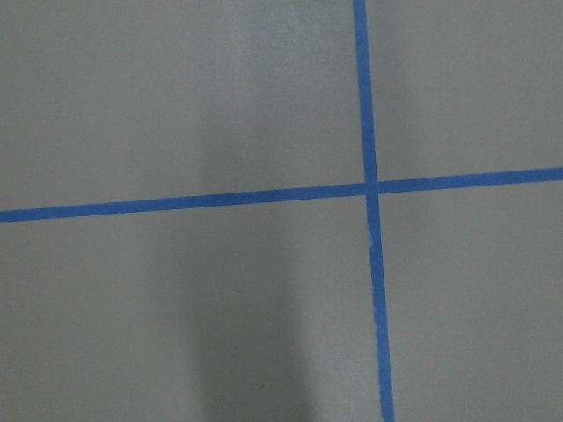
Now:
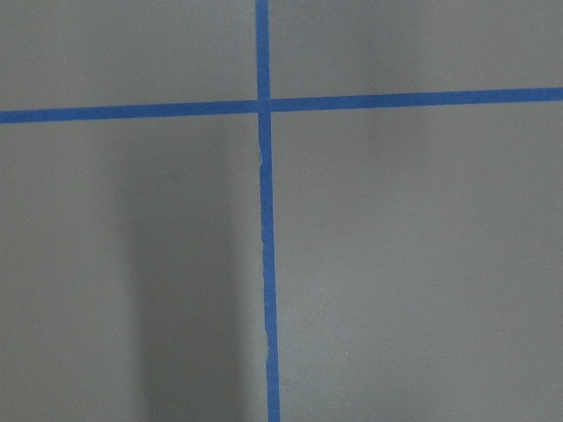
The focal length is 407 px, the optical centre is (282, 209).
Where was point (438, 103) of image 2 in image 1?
[547, 179]
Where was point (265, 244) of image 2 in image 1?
[378, 326]
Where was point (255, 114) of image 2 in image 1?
[363, 197]
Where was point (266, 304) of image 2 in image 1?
[381, 389]
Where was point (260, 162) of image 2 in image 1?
[370, 243]
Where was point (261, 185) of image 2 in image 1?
[372, 267]
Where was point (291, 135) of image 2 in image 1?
[400, 216]
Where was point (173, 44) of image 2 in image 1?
[281, 134]
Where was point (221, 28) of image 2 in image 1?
[327, 117]
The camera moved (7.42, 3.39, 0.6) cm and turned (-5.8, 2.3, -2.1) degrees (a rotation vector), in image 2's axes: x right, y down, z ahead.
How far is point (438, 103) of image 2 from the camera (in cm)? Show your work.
In image 1: (547, 179)
Lens distortion: small
Corrected for the turn = (547, 179) rotated by (5.8, -2.3, 2.1) degrees = (529, 148)
Shift in x = 529 - 438 = 91 px
Pixels from centre = 529 - 282 = 247 px
Depth = (focal length × move right - pixels from centre × move ahead) / shift = (407 × 7.42 - 247 × 0.6) / 91 = (3019.94 - 148.2) / 91 = 2871.74 / 91 = 31.6 cm
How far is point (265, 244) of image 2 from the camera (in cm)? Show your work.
In image 1: (378, 326)
Lens distortion: small
Corrected for the turn = (378, 326) rotated by (5.8, -2.3, 2.1) degrees = (355, 285)
Shift in x = 355 - 265 = 90 px
Pixels from centre = 355 - 282 = 73 px
Depth = (focal length × move right - pixels from centre × move ahead) / shift = (407 × 7.42 - 73 × 0.6) / 90 = (3019.94 - 43.8) / 90 = 2976.14 / 90 = 33.1 cm
